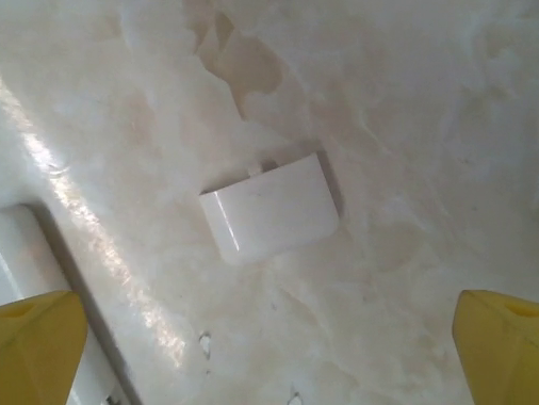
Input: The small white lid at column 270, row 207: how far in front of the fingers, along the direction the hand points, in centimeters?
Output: 8.8 centimeters
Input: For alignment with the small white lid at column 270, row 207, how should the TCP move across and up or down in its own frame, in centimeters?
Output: right: 0.1 centimeters, down: 2.9 centimeters
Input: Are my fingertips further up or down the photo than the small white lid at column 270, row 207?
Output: down
